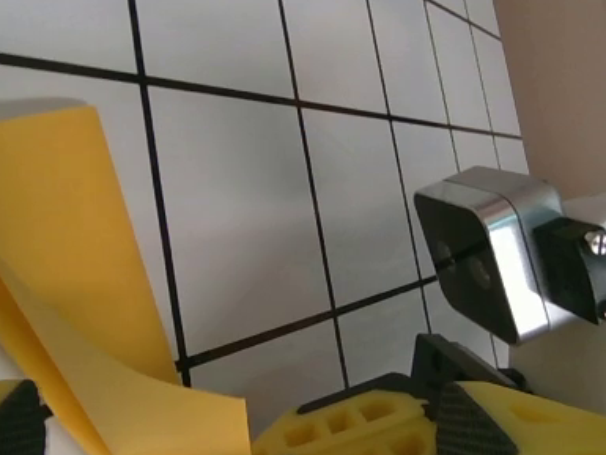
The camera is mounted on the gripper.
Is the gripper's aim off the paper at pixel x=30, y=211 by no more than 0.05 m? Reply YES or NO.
NO
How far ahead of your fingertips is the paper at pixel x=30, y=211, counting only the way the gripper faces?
about 3.3 in
